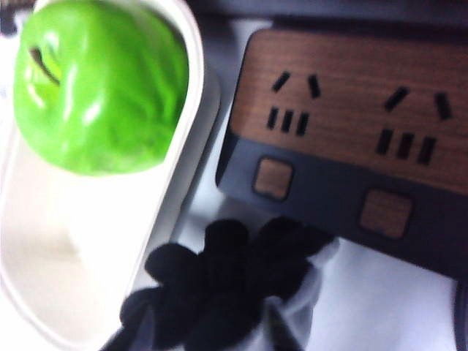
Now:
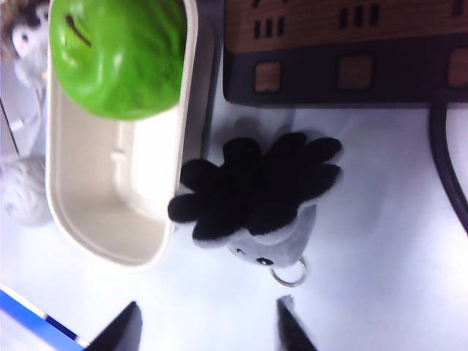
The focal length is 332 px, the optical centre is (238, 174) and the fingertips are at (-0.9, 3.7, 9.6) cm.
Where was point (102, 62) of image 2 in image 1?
[67, 114]
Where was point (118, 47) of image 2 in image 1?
[92, 104]
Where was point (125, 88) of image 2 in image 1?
[91, 153]
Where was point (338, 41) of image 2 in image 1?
[371, 167]
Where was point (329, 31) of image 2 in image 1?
[362, 152]
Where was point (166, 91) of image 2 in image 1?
[145, 158]
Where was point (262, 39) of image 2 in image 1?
[276, 131]
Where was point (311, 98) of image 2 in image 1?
[323, 223]
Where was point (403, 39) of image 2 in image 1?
[458, 196]
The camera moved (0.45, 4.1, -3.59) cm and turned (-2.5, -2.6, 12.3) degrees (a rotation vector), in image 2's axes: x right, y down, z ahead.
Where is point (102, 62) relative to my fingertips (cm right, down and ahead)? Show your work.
Match in image 1: (67, 114)
Lens distortion: small
Corrected for the turn = (67, 114) rotated by (2.5, 2.6, -12.3) degrees = (74, 136)
Parallax in y = 136 - 62 = 74 px
Pixels from centre = 136 - 174 = -38 px
Depth = (focal length * move down - pixels from centre * move ahead) / parallax = (332 * 4.1 - (-38) * (-3.59)) / 74 = (1361.2 - 136.42) / 74 = 1224.78 / 74 = 16.6 cm
Right of the camera = (x - centre x) * depth / focal length = (102 - 238) * 16.6 / 332 = -6.8 cm
Down from the camera = (y - centre y) * depth / focal length = (62 - 174) * 16.6 / 332 = -5.6 cm
Offset = (right, down, depth) - fingertips = (-6.8, -5.6, 16.6) - (-0.9, 3.7, 9.6) = (-5.9, -9.3, 7.0) cm
Is that point where the fingertips would close? no
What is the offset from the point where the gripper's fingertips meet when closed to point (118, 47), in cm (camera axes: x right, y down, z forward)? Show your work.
Match in image 1: (92, 104)
Lens distortion: small
Corrected for the turn = (92, 104) rotated by (2.5, 2.6, -12.3) degrees = (96, 121)
Parallax in y = 121 - 47 = 74 px
Pixels from centre = 121 - 174 = -53 px
Depth = (focal length * move down - pixels from centre * move ahead) / parallax = (332 * 4.1 - (-53) * (-3.59)) / 74 = (1361.2 - 190.27) / 74 = 1170.93 / 74 = 15.8 cm
Right of the camera = (x - centre x) * depth / focal length = (118 - 238) * 15.8 / 332 = -5.7 cm
Down from the camera = (y - centre y) * depth / focal length = (47 - 174) * 15.8 / 332 = -6.0 cm
Offset = (right, down, depth) - fingertips = (-5.7, -6.0, 15.8) - (-0.9, 3.7, 9.6) = (-4.8, -9.7, 6.2) cm
Is that point where the fingertips would close? no
